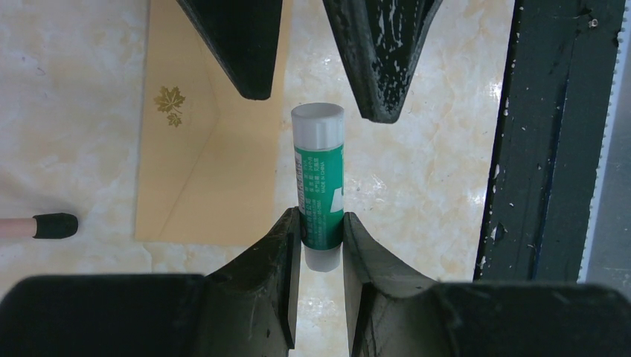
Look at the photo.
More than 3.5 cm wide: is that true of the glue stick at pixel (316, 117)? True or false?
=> False.
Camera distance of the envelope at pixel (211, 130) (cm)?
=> 26.9 cm.
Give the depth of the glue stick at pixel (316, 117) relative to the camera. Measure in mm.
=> 113 mm.
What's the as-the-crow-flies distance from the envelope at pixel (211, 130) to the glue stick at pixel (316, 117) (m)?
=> 0.180 m.
